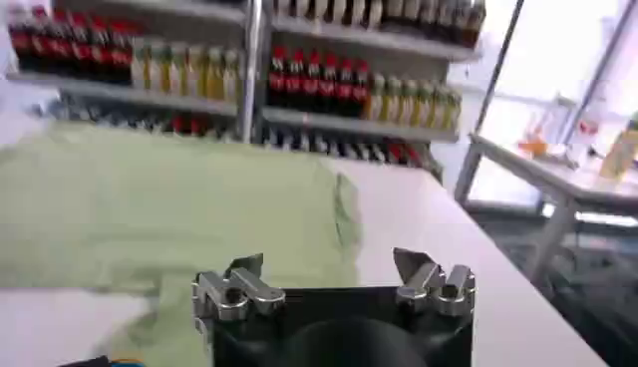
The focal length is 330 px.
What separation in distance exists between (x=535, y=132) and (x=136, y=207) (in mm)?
1118

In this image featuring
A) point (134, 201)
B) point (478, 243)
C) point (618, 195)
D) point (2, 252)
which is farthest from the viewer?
point (618, 195)

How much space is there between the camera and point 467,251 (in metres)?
0.378

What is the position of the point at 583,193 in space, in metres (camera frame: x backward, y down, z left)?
(-0.768, 0.009, -0.613)

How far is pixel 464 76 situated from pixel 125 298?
7.045 ft

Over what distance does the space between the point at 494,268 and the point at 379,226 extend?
0.437ft

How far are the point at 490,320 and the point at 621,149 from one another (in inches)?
37.06

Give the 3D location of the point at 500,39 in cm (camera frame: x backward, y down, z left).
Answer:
(-191.5, -88.1, -104.2)

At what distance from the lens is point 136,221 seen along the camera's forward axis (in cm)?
31.9

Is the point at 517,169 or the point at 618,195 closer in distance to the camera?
the point at 618,195

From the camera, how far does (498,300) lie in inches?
12.48

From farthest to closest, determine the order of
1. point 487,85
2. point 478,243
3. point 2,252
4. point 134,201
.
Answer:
1. point 487,85
2. point 478,243
3. point 134,201
4. point 2,252

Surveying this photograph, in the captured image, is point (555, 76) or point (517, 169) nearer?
point (517, 169)

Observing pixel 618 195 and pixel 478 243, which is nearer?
pixel 478 243

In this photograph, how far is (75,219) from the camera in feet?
1.006

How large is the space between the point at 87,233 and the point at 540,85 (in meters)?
2.584

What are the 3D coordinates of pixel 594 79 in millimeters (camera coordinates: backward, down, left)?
(-2085, -706, -1734)

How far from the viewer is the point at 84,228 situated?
298 millimetres

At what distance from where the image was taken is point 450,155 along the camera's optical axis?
7.159 ft

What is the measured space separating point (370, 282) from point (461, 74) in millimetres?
2003

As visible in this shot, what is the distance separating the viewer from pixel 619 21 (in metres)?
1.935

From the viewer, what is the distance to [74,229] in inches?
11.60

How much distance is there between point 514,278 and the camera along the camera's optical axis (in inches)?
13.85
